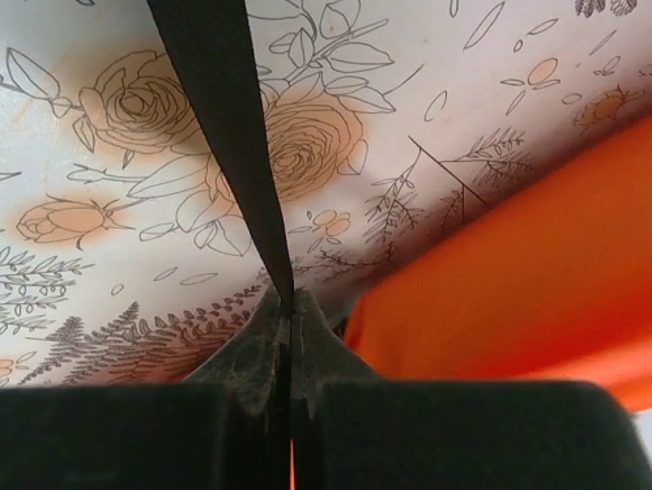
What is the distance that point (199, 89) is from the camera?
99mm

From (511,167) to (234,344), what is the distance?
0.137 meters

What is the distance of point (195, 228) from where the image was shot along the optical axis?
0.143m

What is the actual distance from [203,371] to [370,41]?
0.077 m

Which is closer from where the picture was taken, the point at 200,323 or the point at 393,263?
the point at 200,323

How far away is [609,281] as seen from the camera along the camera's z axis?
143mm

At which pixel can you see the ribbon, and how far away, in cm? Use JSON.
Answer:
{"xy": [207, 73], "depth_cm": 9.7}

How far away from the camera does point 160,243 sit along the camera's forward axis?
143mm

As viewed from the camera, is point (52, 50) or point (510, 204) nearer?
point (52, 50)

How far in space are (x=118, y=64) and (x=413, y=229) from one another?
0.137 metres

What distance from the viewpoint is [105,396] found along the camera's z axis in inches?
1.29

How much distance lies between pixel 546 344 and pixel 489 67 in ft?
0.257

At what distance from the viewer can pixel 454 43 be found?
123 mm

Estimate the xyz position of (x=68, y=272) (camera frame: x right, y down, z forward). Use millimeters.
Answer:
(-71, 8, 136)

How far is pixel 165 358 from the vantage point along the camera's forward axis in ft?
0.701

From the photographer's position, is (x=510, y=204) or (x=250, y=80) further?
(x=510, y=204)

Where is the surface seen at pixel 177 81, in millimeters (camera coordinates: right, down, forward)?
(-30, -33, 99)

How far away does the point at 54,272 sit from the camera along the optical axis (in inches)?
5.26
